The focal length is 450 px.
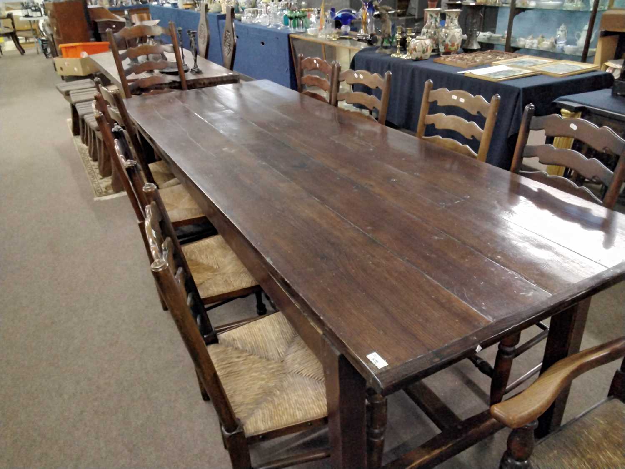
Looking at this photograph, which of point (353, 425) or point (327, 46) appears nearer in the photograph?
point (353, 425)

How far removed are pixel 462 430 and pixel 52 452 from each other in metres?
1.30

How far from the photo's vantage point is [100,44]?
18.7 feet

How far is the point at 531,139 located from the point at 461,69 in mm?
1100

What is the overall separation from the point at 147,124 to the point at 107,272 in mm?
820

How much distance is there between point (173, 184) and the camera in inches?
87.0

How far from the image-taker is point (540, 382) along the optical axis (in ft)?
2.57

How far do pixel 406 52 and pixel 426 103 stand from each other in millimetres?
1735

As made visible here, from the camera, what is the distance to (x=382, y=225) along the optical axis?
45.6 inches

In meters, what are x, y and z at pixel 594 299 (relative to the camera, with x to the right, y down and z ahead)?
(1.22, 0.28, 1.93)

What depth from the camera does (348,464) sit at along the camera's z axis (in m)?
1.01

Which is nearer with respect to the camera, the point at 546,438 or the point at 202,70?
the point at 546,438

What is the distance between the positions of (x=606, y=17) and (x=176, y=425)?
3.62 metres

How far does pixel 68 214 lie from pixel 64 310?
1111 millimetres

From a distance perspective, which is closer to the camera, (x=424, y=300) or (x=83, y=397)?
(x=424, y=300)

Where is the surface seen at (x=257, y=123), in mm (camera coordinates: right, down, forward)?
(-250, -508, 2031)

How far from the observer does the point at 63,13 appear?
6188 millimetres

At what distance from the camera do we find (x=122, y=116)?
7.32 feet

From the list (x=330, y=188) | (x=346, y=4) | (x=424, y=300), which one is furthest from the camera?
(x=346, y=4)

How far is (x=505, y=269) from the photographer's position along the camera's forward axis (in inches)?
37.7

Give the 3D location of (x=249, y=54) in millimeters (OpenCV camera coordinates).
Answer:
(-752, -2145, 5305)

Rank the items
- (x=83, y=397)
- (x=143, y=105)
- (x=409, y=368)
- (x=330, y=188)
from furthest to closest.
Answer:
(x=143, y=105), (x=83, y=397), (x=330, y=188), (x=409, y=368)

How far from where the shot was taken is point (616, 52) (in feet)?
10.6
